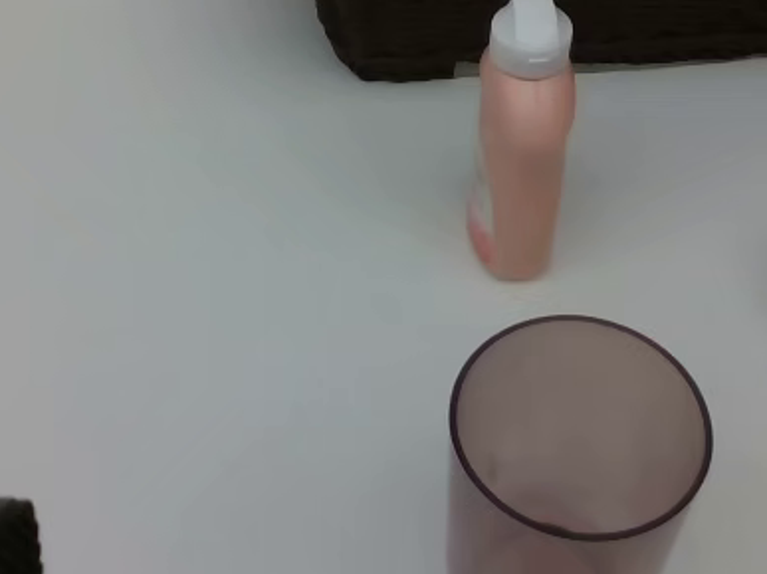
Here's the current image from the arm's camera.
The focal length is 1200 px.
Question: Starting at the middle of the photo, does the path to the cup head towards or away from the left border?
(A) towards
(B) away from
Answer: B

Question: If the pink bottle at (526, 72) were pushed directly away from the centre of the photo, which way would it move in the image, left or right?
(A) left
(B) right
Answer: B

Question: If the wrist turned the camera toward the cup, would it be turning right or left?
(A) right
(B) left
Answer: A

